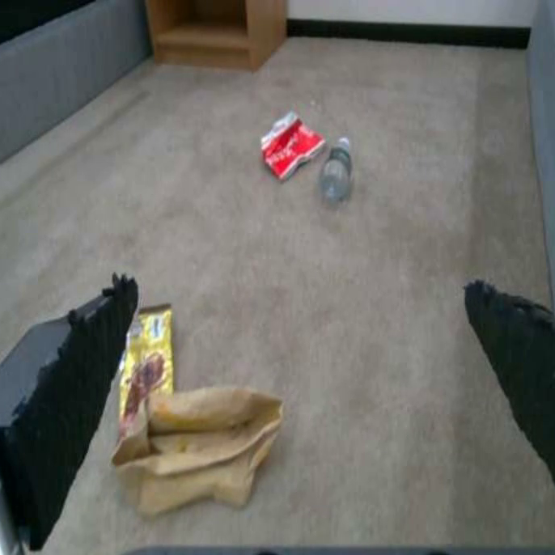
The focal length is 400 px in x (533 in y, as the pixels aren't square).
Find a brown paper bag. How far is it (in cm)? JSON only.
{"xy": [199, 443], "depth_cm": 44.5}
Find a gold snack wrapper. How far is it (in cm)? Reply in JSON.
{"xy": [148, 361], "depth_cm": 55.3}
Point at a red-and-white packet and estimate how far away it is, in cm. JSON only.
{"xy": [290, 144], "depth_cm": 91.4}
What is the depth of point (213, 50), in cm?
134.3
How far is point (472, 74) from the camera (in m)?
1.18
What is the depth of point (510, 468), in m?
0.45
